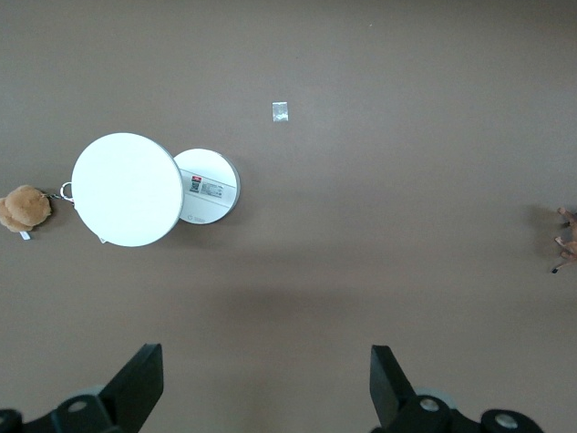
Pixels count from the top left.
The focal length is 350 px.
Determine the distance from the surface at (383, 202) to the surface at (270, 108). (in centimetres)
24.0
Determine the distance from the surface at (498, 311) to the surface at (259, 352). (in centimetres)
42.2
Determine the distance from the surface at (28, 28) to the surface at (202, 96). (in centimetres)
29.0
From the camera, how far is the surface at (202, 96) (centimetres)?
56.7
